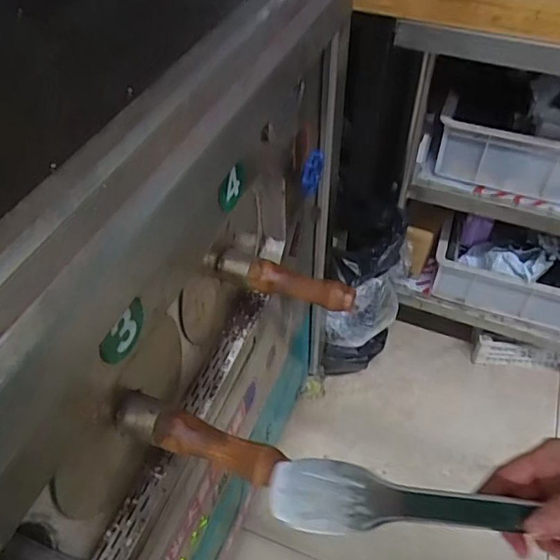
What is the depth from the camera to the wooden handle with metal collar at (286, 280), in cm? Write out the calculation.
Opposite edges: (204, 257), (354, 303)
Real size parallel to the image plane: about 17.0 cm
Size in the image = sqrt((354 - 204)^2 + (303 - 257)^2) = 157 px
Focal length: about 540 px
Depth = focal length * real size / size in the image = 540 * 17.0 / 157 = 58.5 cm
